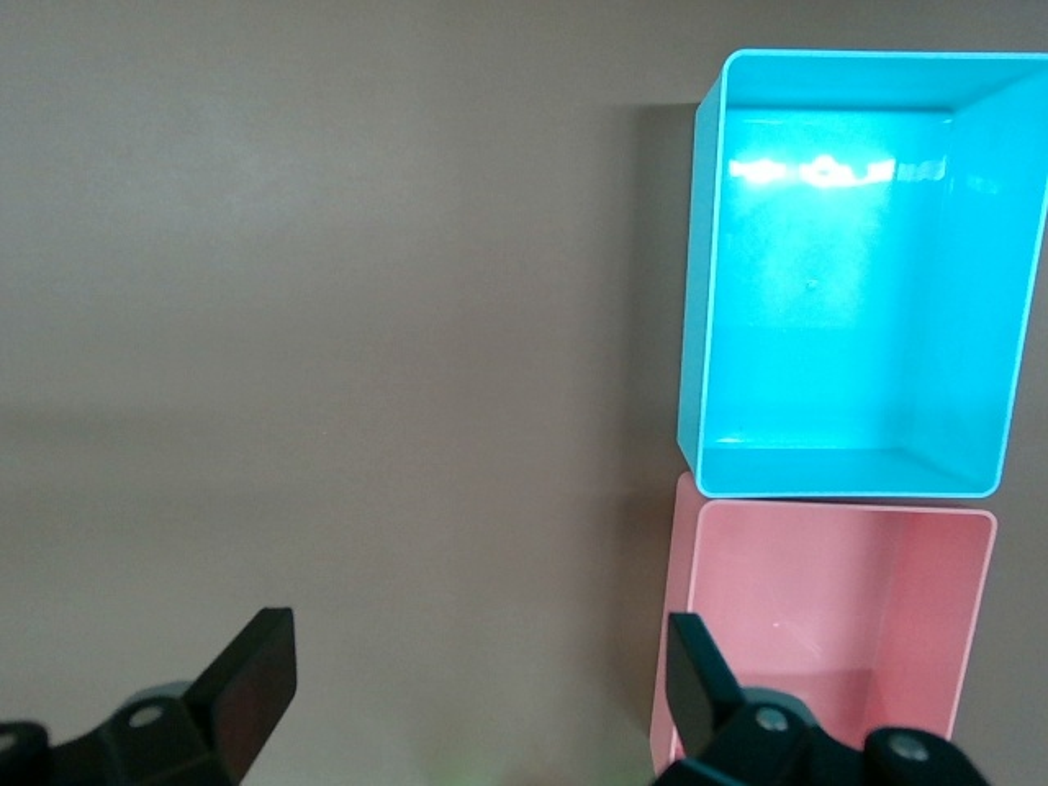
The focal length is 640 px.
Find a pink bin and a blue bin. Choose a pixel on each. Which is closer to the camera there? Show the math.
Pink bin: at (842, 606), depth ≈ 62.2 cm
Blue bin: at (868, 187), depth ≈ 54.4 cm
Compare the depths: 54.4 < 62.2
Closer: blue bin
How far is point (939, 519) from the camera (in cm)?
55.3
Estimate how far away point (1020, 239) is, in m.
0.469
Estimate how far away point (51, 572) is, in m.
0.603
